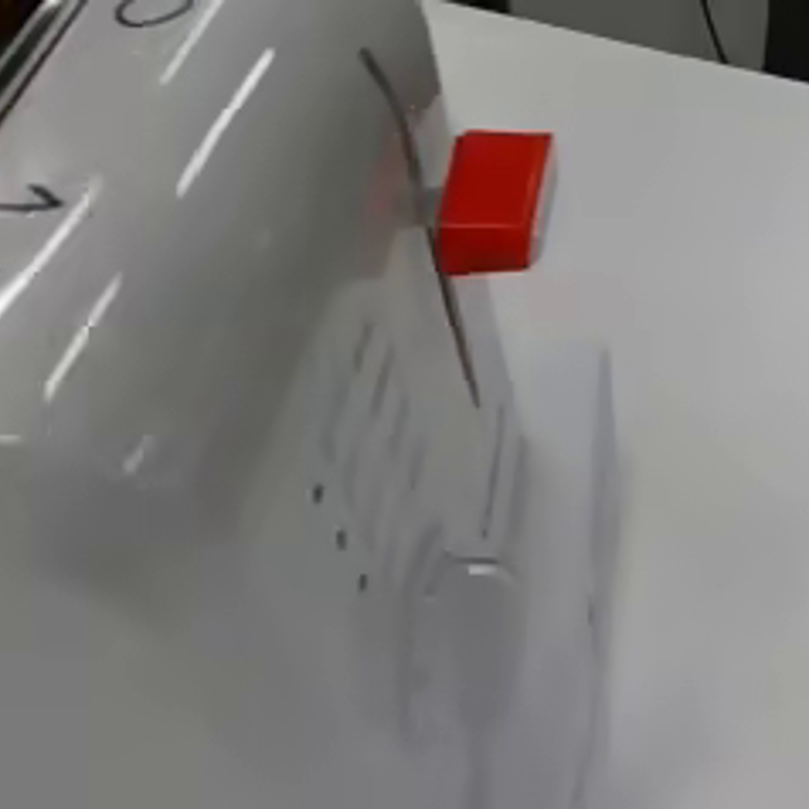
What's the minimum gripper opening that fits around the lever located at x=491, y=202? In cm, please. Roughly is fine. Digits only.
2

